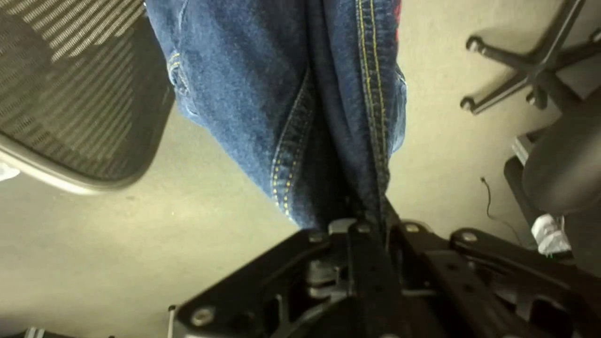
<question>closer to camera: the surface at (451,93) or the surface at (101,81)?</question>
<answer>The surface at (101,81).</answer>
<question>For this image, determine the depth of the surface at (86,259). Roughly is fine.</question>
<answer>212 cm.</answer>
<question>Let me know the depth of the surface at (473,90). Roughly is fine.</question>
<answer>143 cm.</answer>
<question>I want to know how far the surface at (537,25) is from the camera. Roughly is fine.</question>
<answer>124 cm.</answer>
